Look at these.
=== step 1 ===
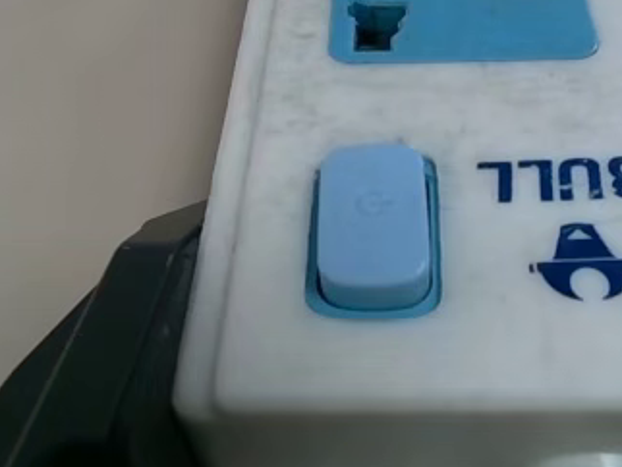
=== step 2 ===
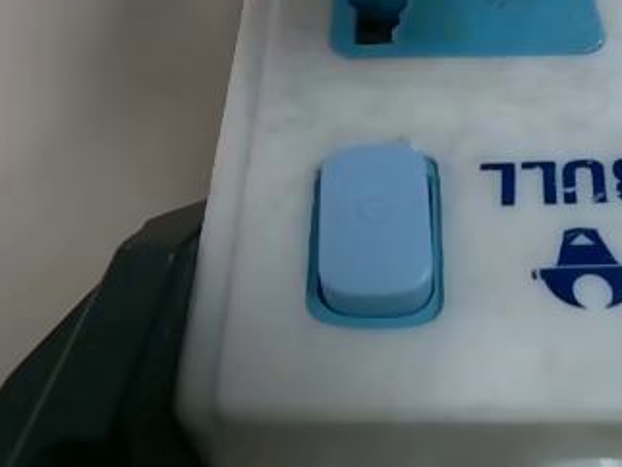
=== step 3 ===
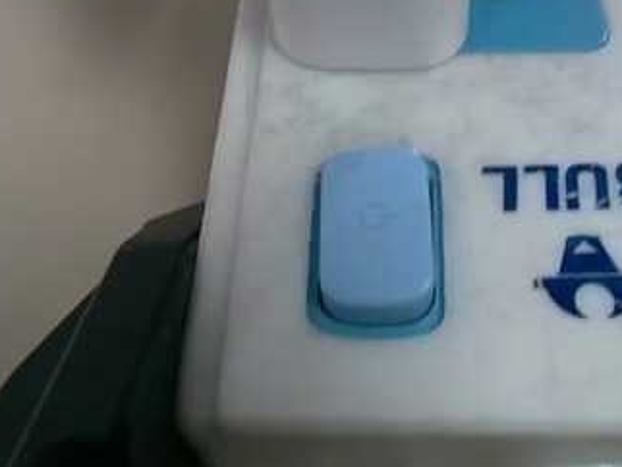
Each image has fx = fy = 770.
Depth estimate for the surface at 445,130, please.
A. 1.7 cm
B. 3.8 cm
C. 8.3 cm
C
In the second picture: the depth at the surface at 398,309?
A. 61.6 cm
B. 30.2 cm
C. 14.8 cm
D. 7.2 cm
D
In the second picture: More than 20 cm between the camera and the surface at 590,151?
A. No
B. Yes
A
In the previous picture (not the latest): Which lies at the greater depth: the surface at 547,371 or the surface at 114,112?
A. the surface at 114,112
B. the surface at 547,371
A
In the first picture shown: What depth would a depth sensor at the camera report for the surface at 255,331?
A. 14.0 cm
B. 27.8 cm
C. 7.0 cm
C
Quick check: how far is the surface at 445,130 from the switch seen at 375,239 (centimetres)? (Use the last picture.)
1.8 cm
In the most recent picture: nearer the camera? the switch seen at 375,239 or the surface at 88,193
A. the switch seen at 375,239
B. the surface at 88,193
A
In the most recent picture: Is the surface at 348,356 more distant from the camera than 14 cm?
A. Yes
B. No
B
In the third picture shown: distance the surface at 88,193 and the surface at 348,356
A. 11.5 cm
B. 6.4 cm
B
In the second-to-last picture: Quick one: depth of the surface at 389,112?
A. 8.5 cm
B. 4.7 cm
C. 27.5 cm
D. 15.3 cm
A
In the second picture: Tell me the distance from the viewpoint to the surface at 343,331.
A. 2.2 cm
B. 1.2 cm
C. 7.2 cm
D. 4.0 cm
C
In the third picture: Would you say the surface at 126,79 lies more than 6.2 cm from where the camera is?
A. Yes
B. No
A
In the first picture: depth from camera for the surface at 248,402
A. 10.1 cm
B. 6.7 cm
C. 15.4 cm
B
